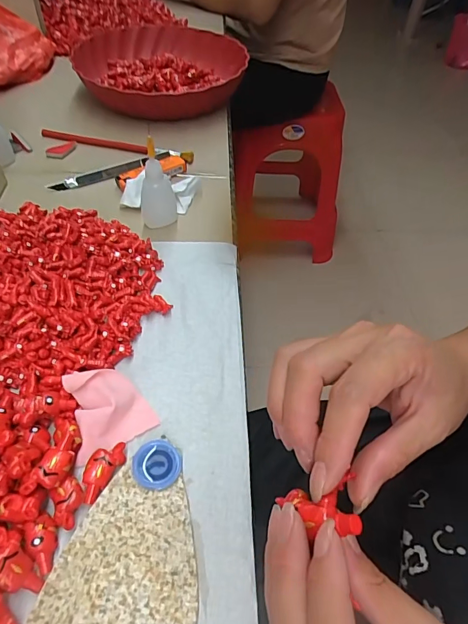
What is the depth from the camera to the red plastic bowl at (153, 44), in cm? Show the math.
Opposite edges: (71, 61), (248, 61)
Real size parallel to the image plane ≈ 25.2 cm
Apparent size = 248 - 71 = 177 px
Focal length ≈ 400 px
Distance = focal length * real size / apparent size = 400 * 25.2 / 177 = 56.9 cm
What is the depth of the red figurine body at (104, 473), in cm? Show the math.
Opposite edges: (125, 444), (84, 498)
Real size parallel to the image plane ≈ 4.2 cm
Apparent size = sqrt((125 - 84)^2 + (498 - 444)^2) = 68 px
Distance = focal length * real size / apparent size = 400 * 4.2 / 68 = 24.7 cm
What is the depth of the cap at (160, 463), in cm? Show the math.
Opposite edges: (161, 437), (161, 490)
Real size parallel to the image plane ≈ 3.4 cm
Apparent size = 490 - 437 = 53 px
Distance = focal length * real size / apparent size = 400 * 3.4 / 53 = 25.7 cm
